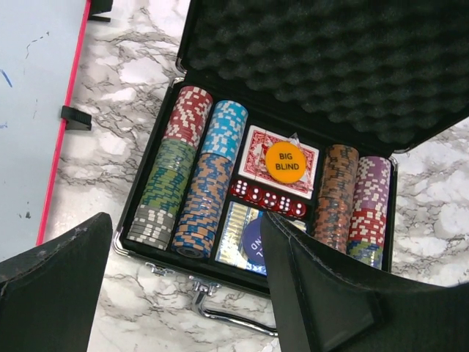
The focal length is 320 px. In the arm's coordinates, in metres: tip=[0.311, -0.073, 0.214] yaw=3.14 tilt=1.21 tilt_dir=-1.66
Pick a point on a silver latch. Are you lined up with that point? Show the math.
Silver latch: at (157, 270)
Where the gripper would land if it went straight down: (158, 254)
Offset right in the image ≈ 0.003 m
Offset up in the image ≈ -0.013 m
Image right, in the arm's axes = (cos(yaw), sin(yaw)) = (cos(3.14), sin(3.14)) = (-1.000, 0.002)
Image up, in the arm's axes = (-sin(yaw), cos(yaw)) = (-0.002, -1.000)
Move = offset right * image right + offset up * image up = 0.003 * (-1.000, 0.002) + (-0.013) * (-0.002, -1.000) = (-0.003, 0.013) m
Target = tip + move = (0.311, -0.073) + (-0.003, 0.013) = (0.308, -0.060) m
Distance to move = sqrt((-0.003)^2 + 0.013^2) = 0.013 m
Lined up (within 0.02 m)? 0.013 < 0.02, so yes
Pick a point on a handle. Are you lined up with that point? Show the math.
Handle: at (203, 287)
Where the gripper would land if it went straight down: (158, 254)
Offset right in the image ≈ 0.045 m
Offset up in the image ≈ -0.030 m
Image right, in the arm's axes = (cos(yaw), sin(yaw)) = (cos(3.14), sin(3.14)) = (-1.000, 0.002)
Image up, in the arm's axes = (-sin(yaw), cos(yaw)) = (-0.002, -1.000)
Move = offset right * image right + offset up * image up = 0.045 * (-1.000, 0.002) + (-0.030) * (-0.002, -1.000) = (-0.045, 0.030) m
Target = tip + move = (0.311, -0.073) + (-0.045, 0.030) = (0.266, -0.043) m
Distance to move = sqrt((-0.045)^2 + 0.030^2) = 0.054 m
Lined up (within 0.02 m)? 0.054 >= 0.02, so no
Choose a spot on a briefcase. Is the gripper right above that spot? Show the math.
Briefcase: at (319, 84)
Where the gripper would land if it went straight down: (158, 254)
Offset right in the image ≈ 0.165 m
Offset up in the image ≈ 0.179 m
Image right, in the arm's axes = (cos(yaw), sin(yaw)) = (cos(3.14), sin(3.14)) = (-1.000, 0.002)
Image up, in the arm's axes = (-sin(yaw), cos(yaw)) = (-0.002, -1.000)
Move = offset right * image right + offset up * image up = 0.165 * (-1.000, 0.002) + 0.179 * (-0.002, -1.000) = (-0.165, -0.179) m
Target = tip + move = (0.311, -0.073) + (-0.165, -0.179) = (0.146, -0.252) m
Distance to move = sqrt((-0.165)^2 + (-0.179)^2) = 0.243 m
Lined up (within 0.02 m)? 0.243 >= 0.02, so no
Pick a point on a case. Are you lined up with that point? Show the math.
Case: at (358, 75)
Where the gripper would land if it went straight down: (158, 254)
Offset right in the image ≈ 0.193 m
Offset up in the image ≈ 0.176 m
Image right, in the arm's axes = (cos(yaw), sin(yaw)) = (cos(3.14), sin(3.14)) = (-1.000, 0.002)
Image up, in the arm's axes = (-sin(yaw), cos(yaw)) = (-0.002, -1.000)
Move = offset right * image right + offset up * image up = 0.193 * (-1.000, 0.002) + 0.176 * (-0.002, -1.000) = (-0.193, -0.176) m
Target = tip + move = (0.311, -0.073) + (-0.193, -0.176) = (0.118, -0.249) m
Distance to move = sqrt((-0.193)^2 + (-0.176)^2) = 0.261 m
Lined up (within 0.02 m)? 0.261 >= 0.02, so no
